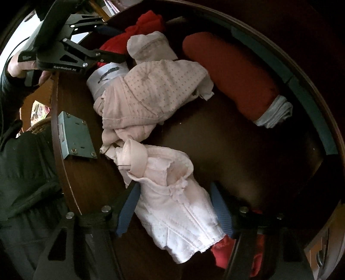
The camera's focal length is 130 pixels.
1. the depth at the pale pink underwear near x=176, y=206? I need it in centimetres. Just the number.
8.7
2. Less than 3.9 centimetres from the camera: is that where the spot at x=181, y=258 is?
No.
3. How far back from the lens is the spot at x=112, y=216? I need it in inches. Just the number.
2.3
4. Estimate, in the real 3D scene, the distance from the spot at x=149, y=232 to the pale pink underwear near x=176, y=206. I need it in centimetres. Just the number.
3.7
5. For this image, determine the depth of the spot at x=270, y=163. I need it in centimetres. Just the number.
12.0
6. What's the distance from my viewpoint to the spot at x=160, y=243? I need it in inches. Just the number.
3.4
